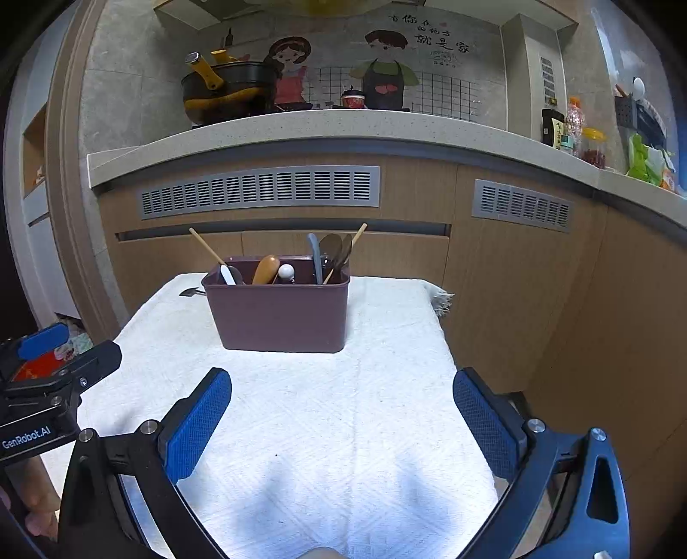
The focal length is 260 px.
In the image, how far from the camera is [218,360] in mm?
328

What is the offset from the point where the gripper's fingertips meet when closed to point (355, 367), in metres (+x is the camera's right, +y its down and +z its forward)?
(0.016, 0.059, 0.197)

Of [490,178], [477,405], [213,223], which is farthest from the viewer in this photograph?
[213,223]

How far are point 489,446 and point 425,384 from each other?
0.239 meters

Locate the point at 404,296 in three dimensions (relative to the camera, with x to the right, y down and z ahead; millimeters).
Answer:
(115, 7, 481)

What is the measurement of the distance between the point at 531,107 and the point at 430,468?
3.617 feet

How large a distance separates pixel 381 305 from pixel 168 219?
525mm

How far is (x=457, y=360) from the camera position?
65.6 centimetres

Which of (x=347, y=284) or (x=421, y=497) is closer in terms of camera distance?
(x=421, y=497)

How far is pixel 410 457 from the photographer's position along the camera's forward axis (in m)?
0.213

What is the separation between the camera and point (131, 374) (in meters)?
0.278

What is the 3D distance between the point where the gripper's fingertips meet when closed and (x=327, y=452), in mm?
150

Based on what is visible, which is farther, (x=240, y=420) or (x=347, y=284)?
(x=347, y=284)

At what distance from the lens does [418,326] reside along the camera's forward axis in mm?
399

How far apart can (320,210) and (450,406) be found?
16.03 inches

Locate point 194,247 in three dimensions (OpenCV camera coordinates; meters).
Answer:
(-0.351, -0.105, 0.551)

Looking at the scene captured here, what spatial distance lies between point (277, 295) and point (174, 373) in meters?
0.186

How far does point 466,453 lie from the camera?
209 mm

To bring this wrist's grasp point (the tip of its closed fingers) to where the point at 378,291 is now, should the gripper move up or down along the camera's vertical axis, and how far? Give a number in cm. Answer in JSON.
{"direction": "up", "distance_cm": 3.8}

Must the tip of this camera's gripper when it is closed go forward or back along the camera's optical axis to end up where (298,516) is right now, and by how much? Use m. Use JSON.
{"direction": "forward", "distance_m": 0.031}

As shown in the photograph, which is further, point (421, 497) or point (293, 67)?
point (293, 67)

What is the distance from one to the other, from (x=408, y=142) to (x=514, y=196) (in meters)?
0.252

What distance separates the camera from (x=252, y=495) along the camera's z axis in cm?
17.3

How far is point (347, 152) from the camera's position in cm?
44.0

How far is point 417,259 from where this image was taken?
1.740ft

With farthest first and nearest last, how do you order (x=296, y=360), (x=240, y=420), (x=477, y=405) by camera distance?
(x=296, y=360) → (x=240, y=420) → (x=477, y=405)

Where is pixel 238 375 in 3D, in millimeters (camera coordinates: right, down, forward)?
(-131, 105, 305)
